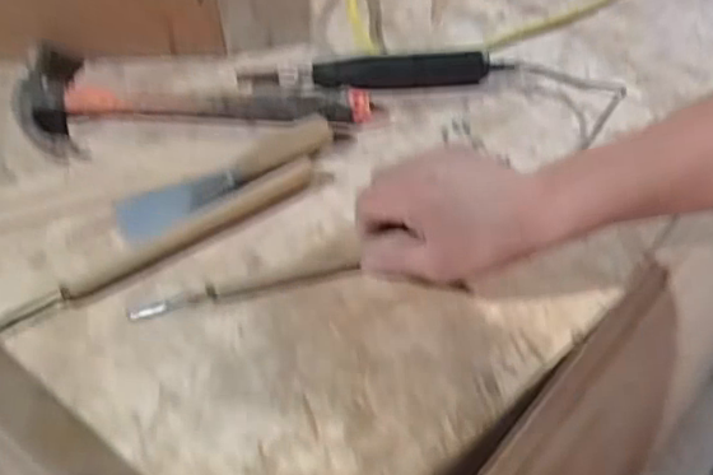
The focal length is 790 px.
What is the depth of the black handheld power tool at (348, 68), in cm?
63.6
